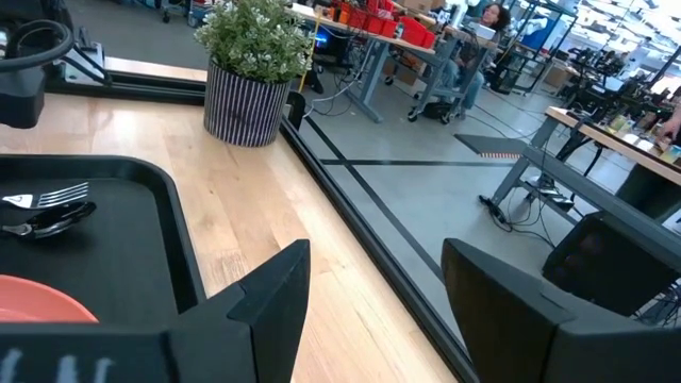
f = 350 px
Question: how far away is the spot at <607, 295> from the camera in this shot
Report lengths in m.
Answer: roughly 1.90 meters

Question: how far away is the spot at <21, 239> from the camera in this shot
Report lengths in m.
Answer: roughly 0.31 meters

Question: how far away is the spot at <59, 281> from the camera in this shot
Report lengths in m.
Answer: roughly 0.29 meters

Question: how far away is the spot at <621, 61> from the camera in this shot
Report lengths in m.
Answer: roughly 3.92 meters

